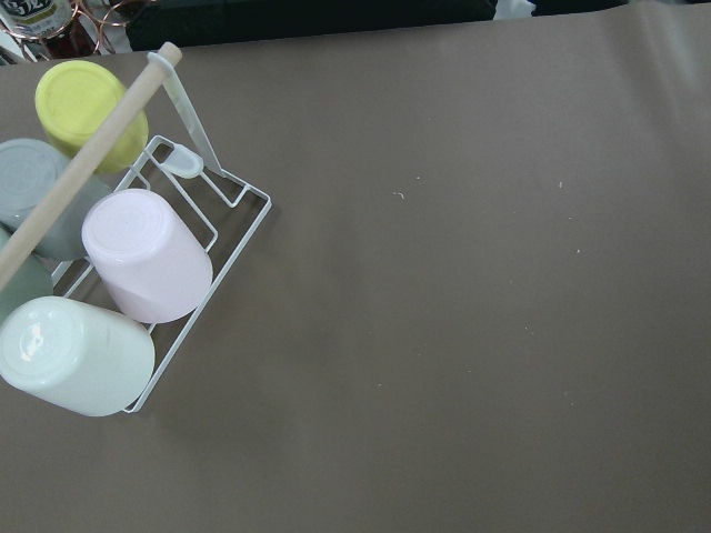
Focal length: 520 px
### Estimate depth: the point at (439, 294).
49.1 centimetres

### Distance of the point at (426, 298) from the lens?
48.9 centimetres

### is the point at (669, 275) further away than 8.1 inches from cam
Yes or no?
Yes

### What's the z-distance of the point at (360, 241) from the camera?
49.9 centimetres

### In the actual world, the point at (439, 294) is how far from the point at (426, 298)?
1.3 centimetres

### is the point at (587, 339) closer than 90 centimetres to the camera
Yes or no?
Yes

